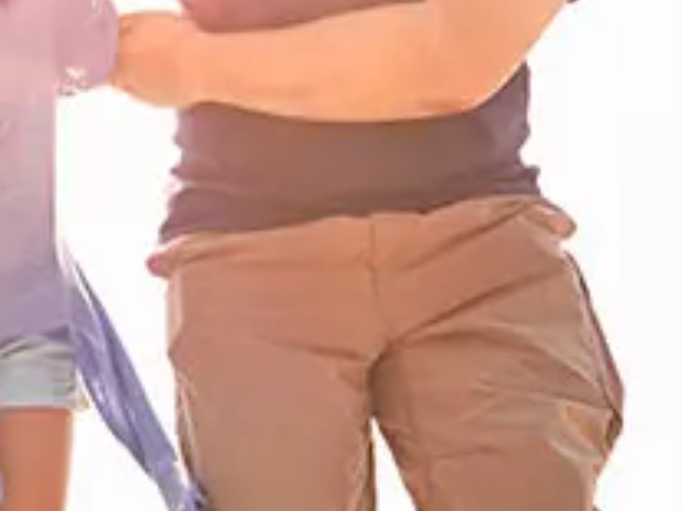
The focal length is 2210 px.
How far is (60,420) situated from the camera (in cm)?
377

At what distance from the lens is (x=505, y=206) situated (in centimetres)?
397

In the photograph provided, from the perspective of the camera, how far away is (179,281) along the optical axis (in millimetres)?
4072

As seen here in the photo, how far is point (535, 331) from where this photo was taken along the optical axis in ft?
12.8

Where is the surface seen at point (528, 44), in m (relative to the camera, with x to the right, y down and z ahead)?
(0.31, -0.35, 3.68)

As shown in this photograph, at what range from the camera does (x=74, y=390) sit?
12.6ft

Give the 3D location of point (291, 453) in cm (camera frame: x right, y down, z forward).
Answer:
(-9, 34, 386)

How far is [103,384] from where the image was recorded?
390 cm

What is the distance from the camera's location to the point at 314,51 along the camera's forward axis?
351 centimetres

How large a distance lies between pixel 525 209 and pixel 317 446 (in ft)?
1.89

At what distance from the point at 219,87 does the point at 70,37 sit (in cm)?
27

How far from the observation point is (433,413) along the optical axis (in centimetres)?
391

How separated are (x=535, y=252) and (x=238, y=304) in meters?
0.54

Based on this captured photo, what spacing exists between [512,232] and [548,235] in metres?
0.10

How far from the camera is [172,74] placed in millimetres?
3604

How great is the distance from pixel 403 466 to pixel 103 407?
56cm

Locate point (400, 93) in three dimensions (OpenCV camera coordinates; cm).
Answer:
(10, -26, 359)

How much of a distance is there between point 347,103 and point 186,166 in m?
0.65
